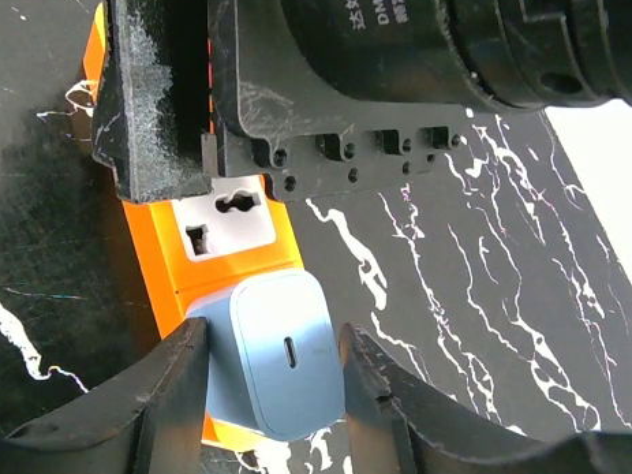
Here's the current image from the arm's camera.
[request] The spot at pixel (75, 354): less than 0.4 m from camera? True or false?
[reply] true
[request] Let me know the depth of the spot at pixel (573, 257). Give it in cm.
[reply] 35.5 cm
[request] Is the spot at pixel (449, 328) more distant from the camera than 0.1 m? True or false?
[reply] true
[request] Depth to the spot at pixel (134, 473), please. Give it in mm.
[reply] 64 mm
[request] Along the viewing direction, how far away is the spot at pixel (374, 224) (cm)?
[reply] 26.3 cm
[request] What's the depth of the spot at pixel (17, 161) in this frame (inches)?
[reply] 7.0 in
